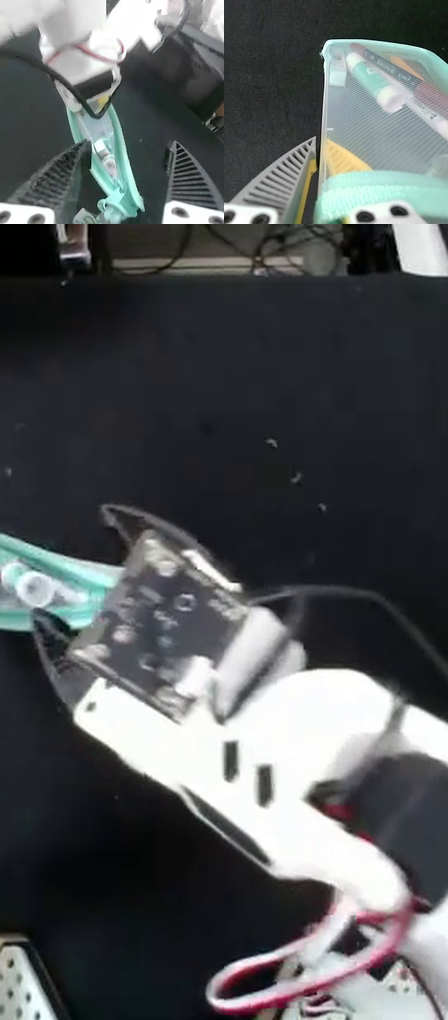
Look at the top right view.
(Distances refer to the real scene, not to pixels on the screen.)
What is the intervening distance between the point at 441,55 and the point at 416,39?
0.03m

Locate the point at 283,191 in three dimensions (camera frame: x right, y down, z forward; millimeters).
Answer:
(-21, 32, 86)

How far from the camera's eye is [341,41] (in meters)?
0.23

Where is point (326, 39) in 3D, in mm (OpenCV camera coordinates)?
(-10, -79, 231)

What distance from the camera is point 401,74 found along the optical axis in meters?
0.22

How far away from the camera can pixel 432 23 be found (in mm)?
228

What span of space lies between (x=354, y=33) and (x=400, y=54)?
0.06 metres

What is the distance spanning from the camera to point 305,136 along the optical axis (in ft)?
0.84

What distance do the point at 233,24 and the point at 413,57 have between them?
7.82 inches

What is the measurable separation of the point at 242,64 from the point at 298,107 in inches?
3.12

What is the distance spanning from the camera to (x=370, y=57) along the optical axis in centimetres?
22.5

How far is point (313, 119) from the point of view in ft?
0.82

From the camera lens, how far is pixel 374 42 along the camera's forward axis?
231 mm

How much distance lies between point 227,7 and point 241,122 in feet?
0.42

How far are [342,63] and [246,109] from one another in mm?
122

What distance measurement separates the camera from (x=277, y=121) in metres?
0.25

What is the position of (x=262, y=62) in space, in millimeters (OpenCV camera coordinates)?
(-83, -55, 237)

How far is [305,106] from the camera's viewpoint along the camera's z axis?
0.806 feet
